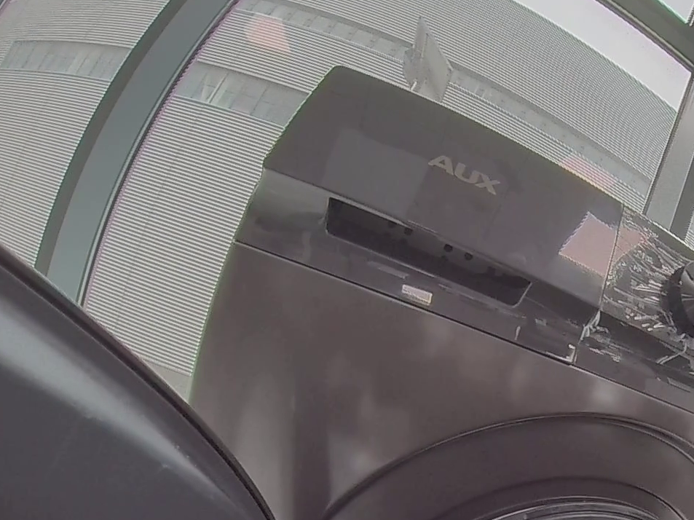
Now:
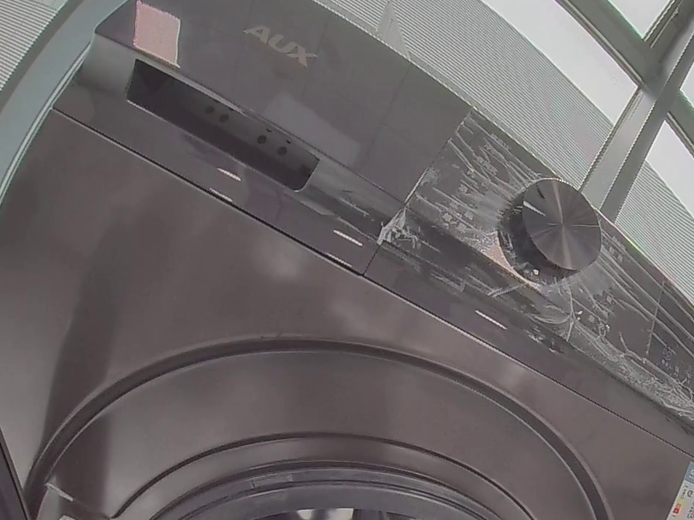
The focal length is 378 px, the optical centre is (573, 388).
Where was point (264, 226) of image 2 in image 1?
[490, 337]
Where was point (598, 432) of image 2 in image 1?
out of view
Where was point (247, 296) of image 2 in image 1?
[484, 393]
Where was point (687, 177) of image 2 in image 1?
out of view
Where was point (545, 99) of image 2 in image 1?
[606, 101]
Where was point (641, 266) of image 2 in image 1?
out of view
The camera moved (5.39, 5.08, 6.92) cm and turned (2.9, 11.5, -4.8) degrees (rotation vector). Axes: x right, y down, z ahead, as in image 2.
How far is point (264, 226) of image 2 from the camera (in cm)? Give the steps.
Match in image 1: (490, 337)
Lens distortion: too large to triangulate
Depth ≈ 13.7 cm
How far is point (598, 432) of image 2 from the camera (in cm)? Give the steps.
Match in image 1: out of view, so can't triangulate
Depth ≈ 27.4 cm
